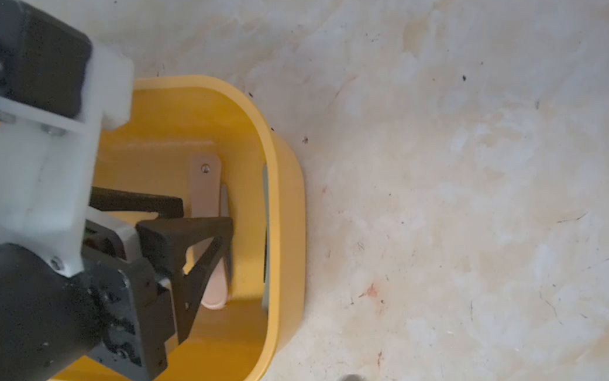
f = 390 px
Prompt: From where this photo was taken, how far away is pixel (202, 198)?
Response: 28.3 cm.

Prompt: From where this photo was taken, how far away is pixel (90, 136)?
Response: 17.2 cm.

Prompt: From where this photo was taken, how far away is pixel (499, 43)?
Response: 22.3 cm.

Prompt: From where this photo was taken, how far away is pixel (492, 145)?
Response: 22.0 cm.

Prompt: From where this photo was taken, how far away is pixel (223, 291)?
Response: 27.0 cm.

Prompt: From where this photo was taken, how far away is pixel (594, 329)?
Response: 18.9 cm.

